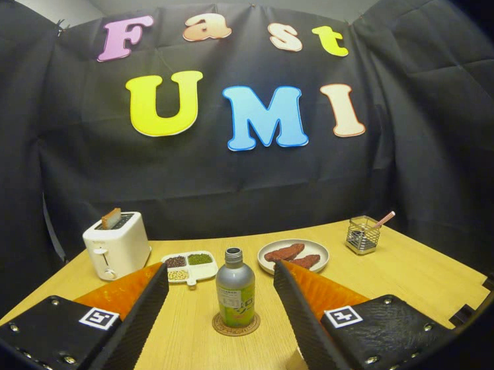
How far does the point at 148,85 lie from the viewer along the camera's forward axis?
678mm

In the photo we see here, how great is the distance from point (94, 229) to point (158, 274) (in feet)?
1.460

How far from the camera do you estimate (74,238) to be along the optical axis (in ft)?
2.230

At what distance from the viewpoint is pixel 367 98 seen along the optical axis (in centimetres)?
87.7

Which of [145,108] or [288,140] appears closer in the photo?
[145,108]

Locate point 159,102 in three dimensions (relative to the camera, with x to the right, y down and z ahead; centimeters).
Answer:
(-31.6, -35.4, 70.0)

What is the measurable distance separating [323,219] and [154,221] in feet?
2.234

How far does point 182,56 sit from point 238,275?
87.5 centimetres

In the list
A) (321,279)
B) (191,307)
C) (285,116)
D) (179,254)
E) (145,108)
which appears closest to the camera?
(321,279)

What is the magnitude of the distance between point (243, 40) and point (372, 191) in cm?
97.9

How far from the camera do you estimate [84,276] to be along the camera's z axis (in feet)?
1.330

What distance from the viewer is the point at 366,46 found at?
84.6 cm

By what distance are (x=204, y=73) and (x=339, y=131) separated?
62.1cm

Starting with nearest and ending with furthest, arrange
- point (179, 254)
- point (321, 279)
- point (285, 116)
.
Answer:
point (321, 279) → point (179, 254) → point (285, 116)

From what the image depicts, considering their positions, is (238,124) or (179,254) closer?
(179,254)

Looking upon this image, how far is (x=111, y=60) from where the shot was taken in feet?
2.050

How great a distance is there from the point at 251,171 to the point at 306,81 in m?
0.509

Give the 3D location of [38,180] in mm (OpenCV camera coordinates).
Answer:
(-836, -14, 572)

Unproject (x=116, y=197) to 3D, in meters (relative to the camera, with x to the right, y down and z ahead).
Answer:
(-0.481, 0.055, 0.701)

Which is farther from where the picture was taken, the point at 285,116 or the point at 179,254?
the point at 285,116

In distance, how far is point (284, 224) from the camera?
84.7 centimetres

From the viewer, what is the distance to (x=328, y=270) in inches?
18.47

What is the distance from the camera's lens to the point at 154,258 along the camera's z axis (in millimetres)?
564
